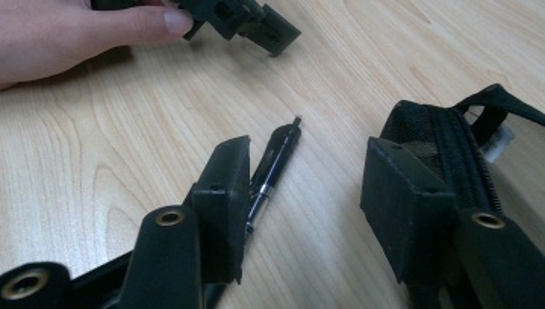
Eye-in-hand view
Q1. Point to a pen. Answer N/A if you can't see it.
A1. (273, 159)

